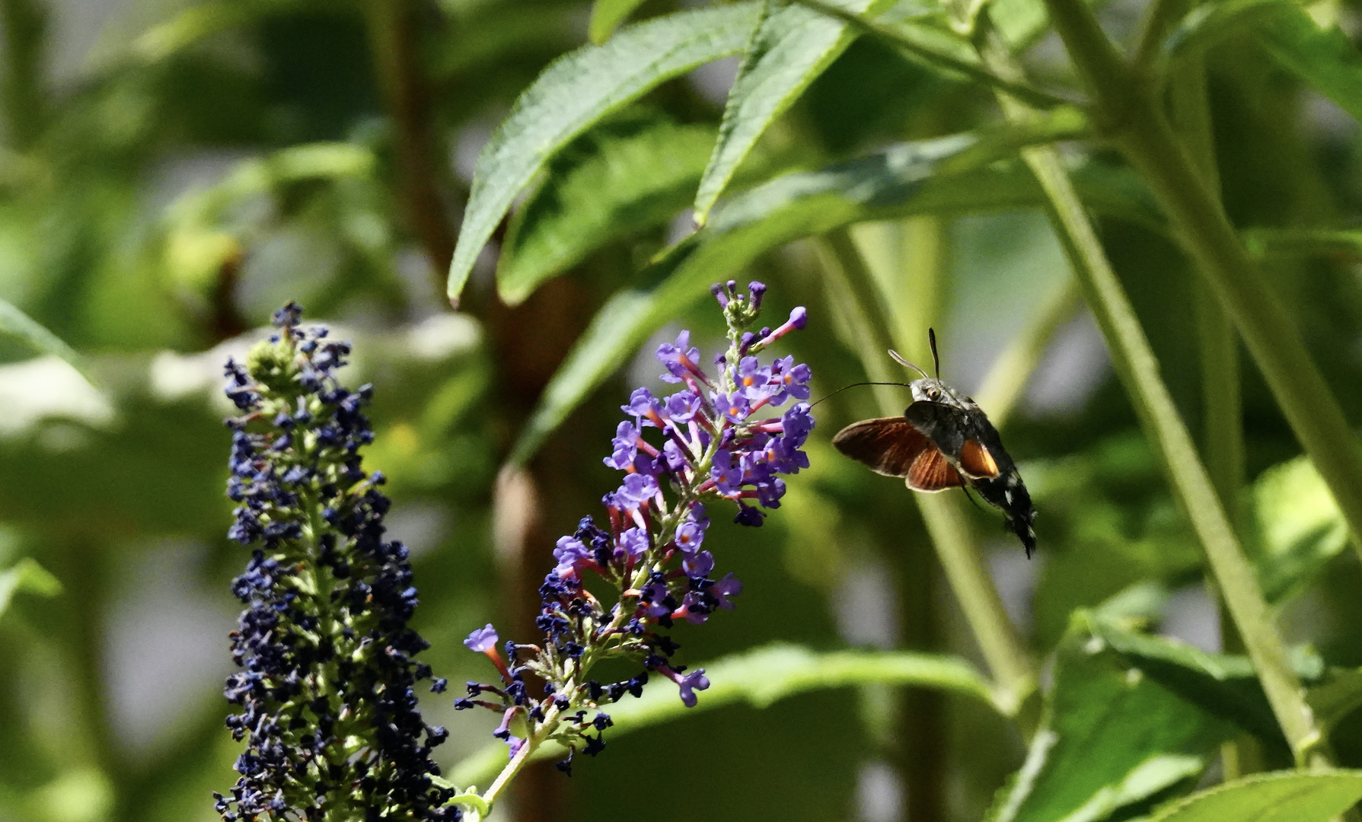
What is the true length of the hummingbird hawk-moth located at 944,449, not its size in pixels? Report lengths in m. Number only.

0.042

How far is the serrated green leaf located at 786,224 from the blurry leaf in background located at 760,692? Report lengths in m. Number only.

0.125

In the real world, how long is the blurry leaf in background located at 760,692? Report lengths in m. Number only.

0.135

